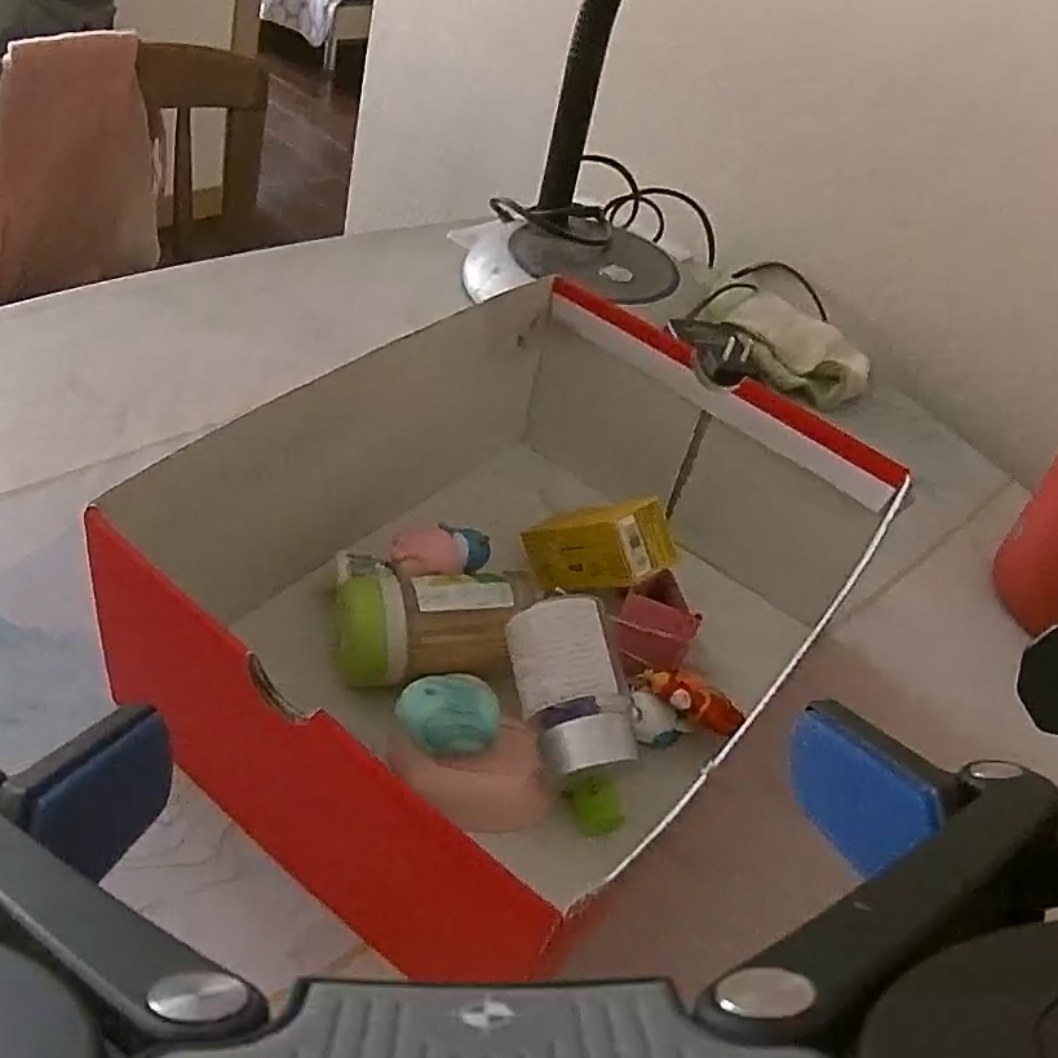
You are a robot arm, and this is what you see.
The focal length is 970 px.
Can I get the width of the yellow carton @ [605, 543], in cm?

3.5 centimetres

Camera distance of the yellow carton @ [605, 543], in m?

0.415 metres

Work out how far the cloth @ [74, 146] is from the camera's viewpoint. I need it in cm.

93.5 centimetres

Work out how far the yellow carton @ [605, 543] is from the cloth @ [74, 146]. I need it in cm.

81.5 centimetres

